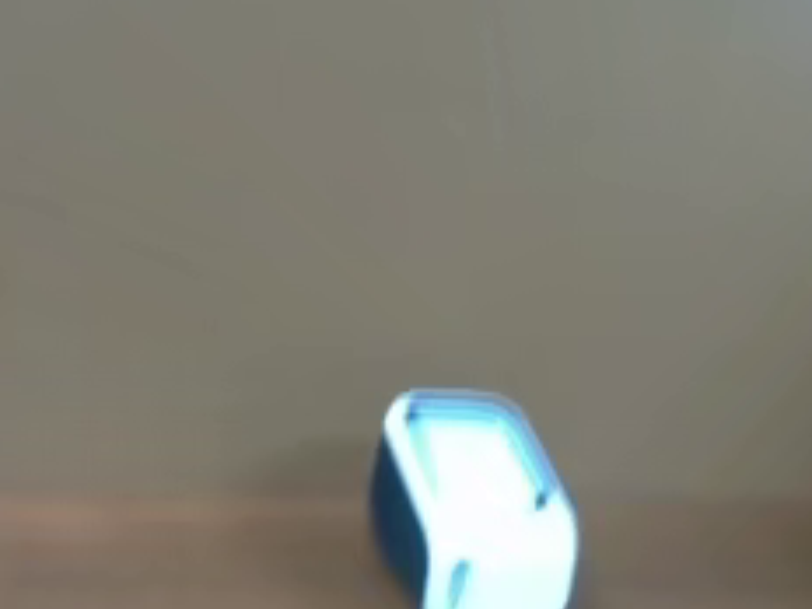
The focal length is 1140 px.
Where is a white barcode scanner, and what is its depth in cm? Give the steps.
Position in the image: (470, 498)
Edge pixels: (372, 516), (572, 516)
Size in pixels = 572 - 372 = 200 px
True size ≈ 11.5 cm
Depth = focal length × true size / size in pixels = 1140 × 11.5 / 200 = 65.5 cm
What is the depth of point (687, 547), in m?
0.775
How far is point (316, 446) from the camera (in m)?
0.718
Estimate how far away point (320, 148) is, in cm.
65.2
